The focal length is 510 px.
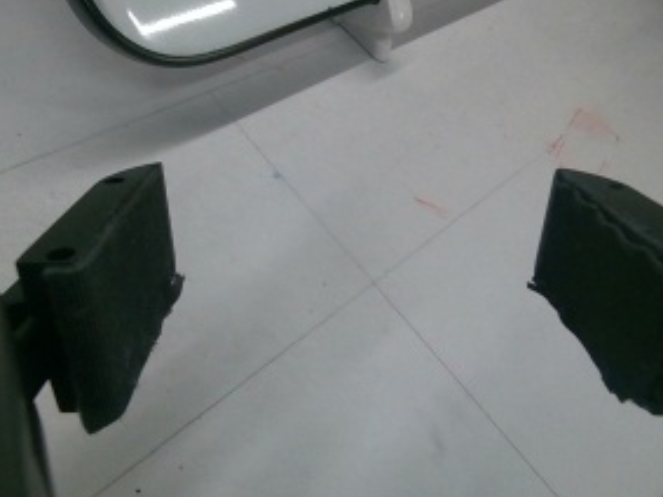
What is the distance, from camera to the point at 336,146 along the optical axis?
19.2cm

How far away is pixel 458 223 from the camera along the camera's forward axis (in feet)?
0.626

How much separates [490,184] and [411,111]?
0.146 feet

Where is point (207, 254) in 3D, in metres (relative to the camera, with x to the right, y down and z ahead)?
(-0.038, 0.002, 0.156)

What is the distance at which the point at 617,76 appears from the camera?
27.3 centimetres

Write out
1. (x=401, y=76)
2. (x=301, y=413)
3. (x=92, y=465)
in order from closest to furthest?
(x=92, y=465) → (x=301, y=413) → (x=401, y=76)

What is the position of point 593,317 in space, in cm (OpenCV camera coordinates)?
(4.6, 1.2, 9.0)

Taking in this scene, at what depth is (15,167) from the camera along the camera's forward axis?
0.498 feet

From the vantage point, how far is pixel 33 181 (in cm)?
15.1

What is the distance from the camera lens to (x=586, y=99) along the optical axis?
254 mm

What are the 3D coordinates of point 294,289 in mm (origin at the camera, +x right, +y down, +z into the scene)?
(-12, 13, 159)

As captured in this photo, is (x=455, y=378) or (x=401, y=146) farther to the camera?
(x=401, y=146)

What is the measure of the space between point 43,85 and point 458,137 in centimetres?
15.7

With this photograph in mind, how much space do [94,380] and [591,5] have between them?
339 mm

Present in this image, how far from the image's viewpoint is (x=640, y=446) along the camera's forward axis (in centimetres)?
16.7

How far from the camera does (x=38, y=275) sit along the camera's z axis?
0.070m

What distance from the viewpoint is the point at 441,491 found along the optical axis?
0.141 m

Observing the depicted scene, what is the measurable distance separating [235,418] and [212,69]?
12.9cm

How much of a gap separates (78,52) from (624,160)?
23.7 centimetres

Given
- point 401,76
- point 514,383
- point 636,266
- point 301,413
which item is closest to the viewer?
point 636,266

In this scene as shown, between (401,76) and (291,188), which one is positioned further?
(401,76)

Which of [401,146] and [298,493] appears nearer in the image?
[298,493]

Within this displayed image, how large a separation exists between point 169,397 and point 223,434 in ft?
0.057
